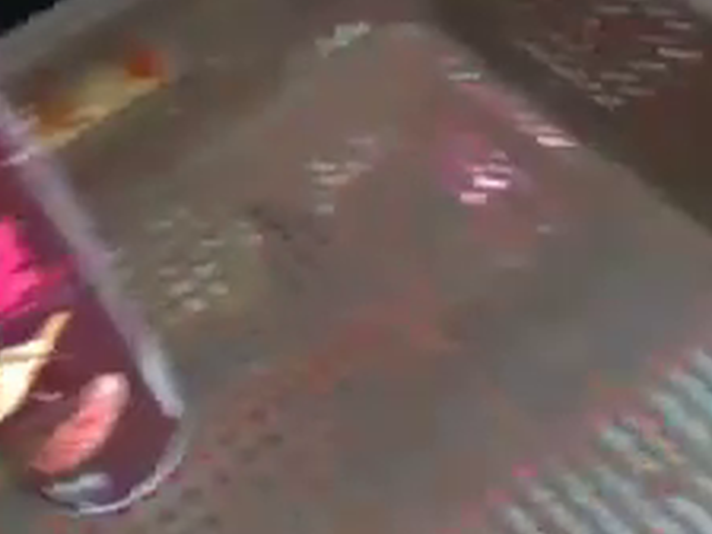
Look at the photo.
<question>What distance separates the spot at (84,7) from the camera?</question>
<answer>Approximately 15.7 inches.</answer>
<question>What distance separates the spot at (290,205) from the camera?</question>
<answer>Approximately 17.1 inches.</answer>
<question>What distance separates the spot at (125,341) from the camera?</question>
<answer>Approximately 12.5 inches.</answer>
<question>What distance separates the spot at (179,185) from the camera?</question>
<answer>Approximately 17.5 inches.</answer>
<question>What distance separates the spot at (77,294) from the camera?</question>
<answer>Approximately 11.2 inches.</answer>
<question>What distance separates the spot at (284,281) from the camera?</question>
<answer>Approximately 16.4 inches.</answer>
